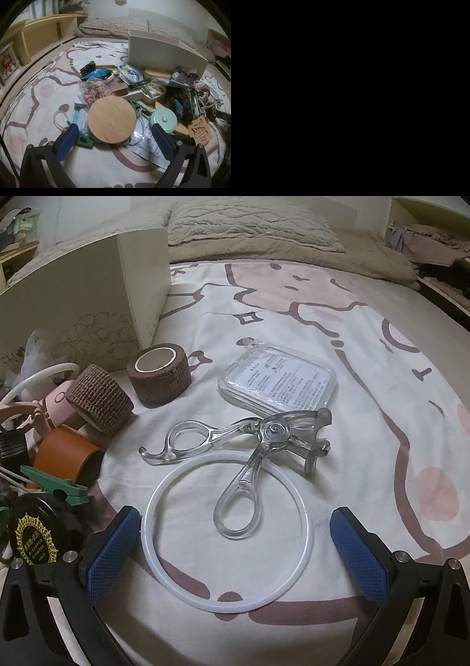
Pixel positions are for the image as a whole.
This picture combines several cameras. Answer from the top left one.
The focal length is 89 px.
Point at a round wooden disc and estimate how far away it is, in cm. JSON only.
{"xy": [112, 119], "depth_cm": 11.3}
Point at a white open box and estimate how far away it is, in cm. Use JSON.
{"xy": [163, 52], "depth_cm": 19.1}
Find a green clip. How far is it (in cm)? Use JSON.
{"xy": [83, 139], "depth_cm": 10.9}
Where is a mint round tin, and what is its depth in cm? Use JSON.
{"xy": [164, 120], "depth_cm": 12.1}
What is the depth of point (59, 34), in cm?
70.1
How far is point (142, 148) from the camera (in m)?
0.109
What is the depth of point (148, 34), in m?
0.345
